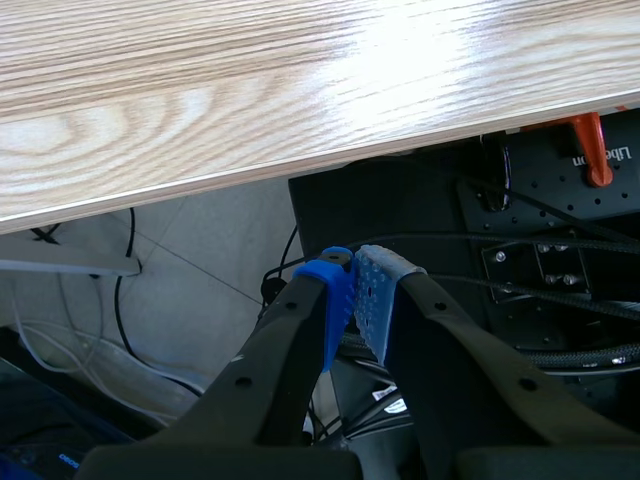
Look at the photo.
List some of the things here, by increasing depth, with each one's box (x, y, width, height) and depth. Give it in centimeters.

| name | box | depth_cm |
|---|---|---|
| black cable | [542, 363, 98, 13] | 31.2 |
| black cable | [335, 354, 60, 32] | 33.7 |
| black cable | [429, 274, 211, 47] | 34.3 |
| orange clamp | [522, 113, 91, 74] | 38.0 |
| black cable | [3, 422, 72, 23] | 71.6 |
| white cable | [11, 295, 166, 131] | 82.5 |

